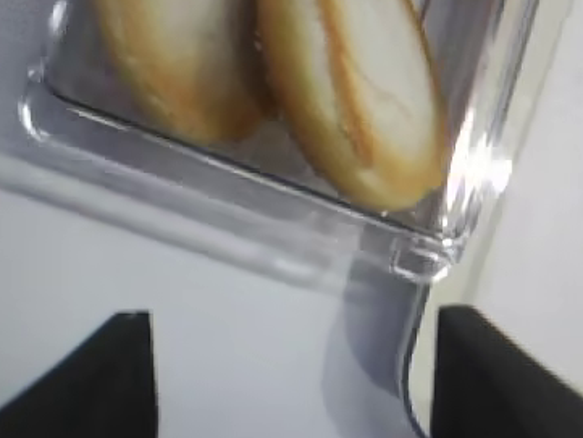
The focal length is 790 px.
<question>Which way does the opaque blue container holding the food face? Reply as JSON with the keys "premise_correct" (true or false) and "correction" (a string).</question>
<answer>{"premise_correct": false, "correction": "The container holding the food is clear and see-through, not opaque blue."}</answer>
<question>How far is the spot at pixel <545, 370> from me, looking through this camera?</question>
<answer>From the lens, the spot at pixel <545, 370> is about 3.8 inches away.</answer>
<question>Determine whether the bun box at <448, 243> is located at a distance greater than 7 inches from the camera.</question>
<answer>Yes.</answer>
<question>Give me the range from the camera to the spot at pixel <409, 317>.</question>
<answer>Along the camera's viewing axis, the spot at pixel <409, 317> is 10.7 inches out.</answer>
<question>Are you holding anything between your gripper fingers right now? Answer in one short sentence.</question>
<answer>No, there is nothing between my gripper fingers.</answer>
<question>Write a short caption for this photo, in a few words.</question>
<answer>Bread rolls in a clear container</answer>
